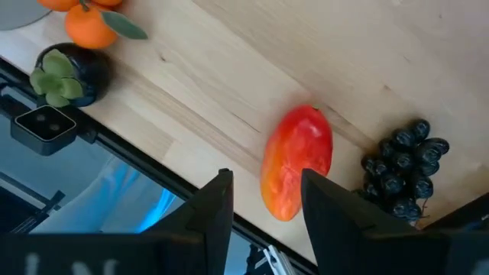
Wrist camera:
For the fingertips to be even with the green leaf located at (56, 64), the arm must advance 5.1 inches.
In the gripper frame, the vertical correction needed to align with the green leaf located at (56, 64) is 1.5 inches up.
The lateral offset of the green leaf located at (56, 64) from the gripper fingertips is 6.9 inches to the left.
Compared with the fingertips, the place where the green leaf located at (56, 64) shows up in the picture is higher.
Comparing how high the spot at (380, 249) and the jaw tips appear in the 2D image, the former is lower.
